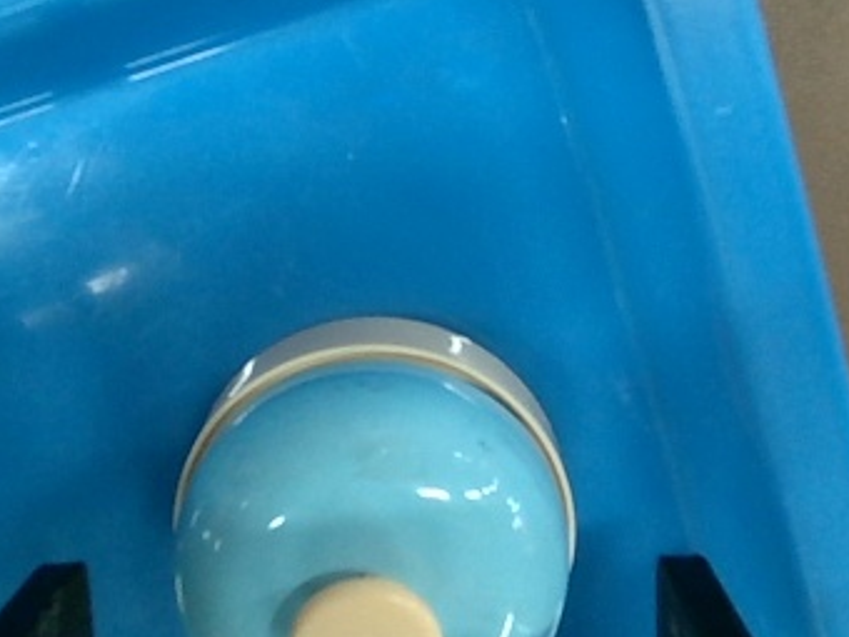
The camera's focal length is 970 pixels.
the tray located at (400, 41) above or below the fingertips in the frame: above
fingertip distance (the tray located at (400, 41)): 9.0 centimetres
